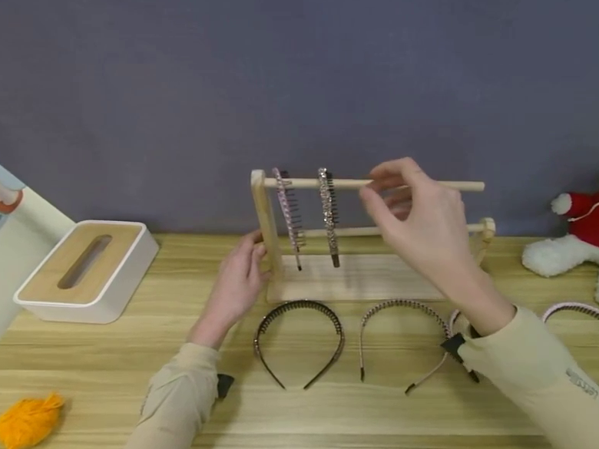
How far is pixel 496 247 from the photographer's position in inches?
23.93

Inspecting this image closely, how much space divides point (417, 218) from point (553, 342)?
0.162 metres

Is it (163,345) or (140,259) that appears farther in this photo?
(140,259)

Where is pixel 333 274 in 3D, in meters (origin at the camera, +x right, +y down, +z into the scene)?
(0.057, 0.093, 0.587)

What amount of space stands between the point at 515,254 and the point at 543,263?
5.7 cm

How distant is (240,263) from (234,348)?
0.498 feet

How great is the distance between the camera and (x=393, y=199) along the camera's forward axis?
37.0 cm

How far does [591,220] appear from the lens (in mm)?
532

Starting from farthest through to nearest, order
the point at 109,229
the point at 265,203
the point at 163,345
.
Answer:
the point at 109,229 → the point at 163,345 → the point at 265,203

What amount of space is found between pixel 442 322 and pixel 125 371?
1.451 feet

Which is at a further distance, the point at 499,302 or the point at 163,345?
the point at 163,345

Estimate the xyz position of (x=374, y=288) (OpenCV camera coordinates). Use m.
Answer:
(0.120, 0.114, 0.560)

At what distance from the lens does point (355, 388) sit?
44.9 cm

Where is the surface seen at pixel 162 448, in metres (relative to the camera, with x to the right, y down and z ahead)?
(-0.133, 0.244, 0.360)

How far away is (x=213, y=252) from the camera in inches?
26.79

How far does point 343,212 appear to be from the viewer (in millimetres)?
494

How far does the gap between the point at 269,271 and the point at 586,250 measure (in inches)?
20.40

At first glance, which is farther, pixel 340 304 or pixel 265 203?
pixel 340 304

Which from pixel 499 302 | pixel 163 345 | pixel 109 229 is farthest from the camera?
pixel 109 229

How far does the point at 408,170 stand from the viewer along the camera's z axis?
314 mm

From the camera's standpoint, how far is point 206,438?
0.433 meters

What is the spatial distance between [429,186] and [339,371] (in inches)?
12.34

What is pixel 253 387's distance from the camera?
46.9cm
